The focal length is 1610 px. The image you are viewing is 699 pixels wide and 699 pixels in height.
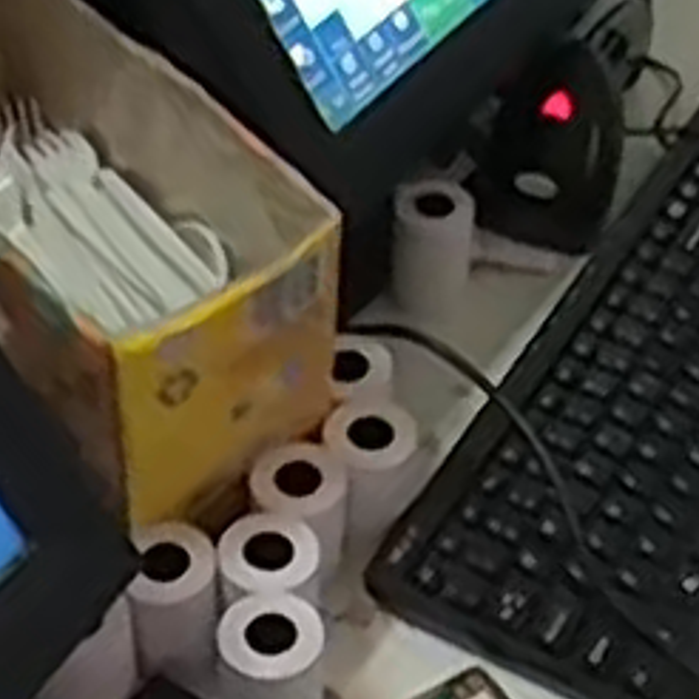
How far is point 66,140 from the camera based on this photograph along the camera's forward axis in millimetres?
718

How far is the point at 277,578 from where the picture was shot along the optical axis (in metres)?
0.600

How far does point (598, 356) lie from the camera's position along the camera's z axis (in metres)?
0.742

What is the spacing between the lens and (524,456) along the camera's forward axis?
2.243ft

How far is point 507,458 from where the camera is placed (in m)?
0.685

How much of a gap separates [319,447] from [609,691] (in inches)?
5.84

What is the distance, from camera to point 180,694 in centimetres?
60.1

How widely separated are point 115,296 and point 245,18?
12.5cm

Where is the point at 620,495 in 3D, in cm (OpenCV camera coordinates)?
(11.4, 6.2, 68.0)

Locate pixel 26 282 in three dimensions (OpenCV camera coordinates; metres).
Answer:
(-0.112, -0.023, 0.561)

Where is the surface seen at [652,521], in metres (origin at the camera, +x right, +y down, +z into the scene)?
(0.126, 0.072, 0.672)

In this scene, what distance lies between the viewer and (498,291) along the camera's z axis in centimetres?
79.5

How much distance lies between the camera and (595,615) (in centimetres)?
63.4

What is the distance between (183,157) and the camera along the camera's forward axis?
26.12 inches

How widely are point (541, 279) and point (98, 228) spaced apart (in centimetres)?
23.8
